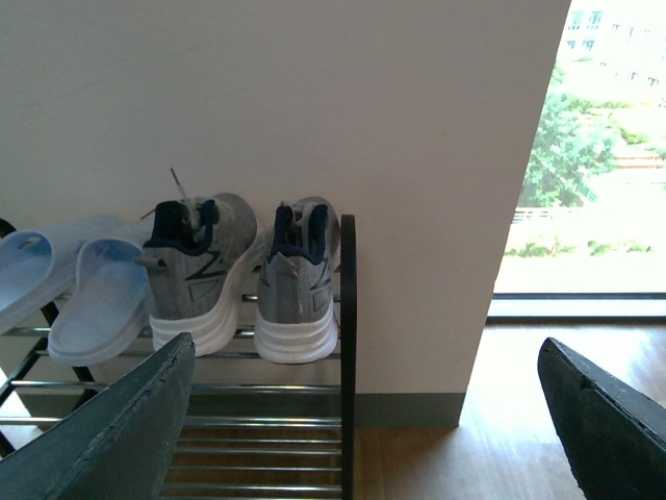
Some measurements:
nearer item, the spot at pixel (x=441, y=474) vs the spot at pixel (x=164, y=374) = The spot at pixel (x=164, y=374).
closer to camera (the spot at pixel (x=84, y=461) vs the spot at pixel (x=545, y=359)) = The spot at pixel (x=84, y=461).
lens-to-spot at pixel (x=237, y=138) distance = 0.55 metres.
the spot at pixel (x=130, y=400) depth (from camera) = 0.07 metres.
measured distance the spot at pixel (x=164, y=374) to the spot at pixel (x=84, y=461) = 0.02 metres.
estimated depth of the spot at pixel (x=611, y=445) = 0.08 metres.
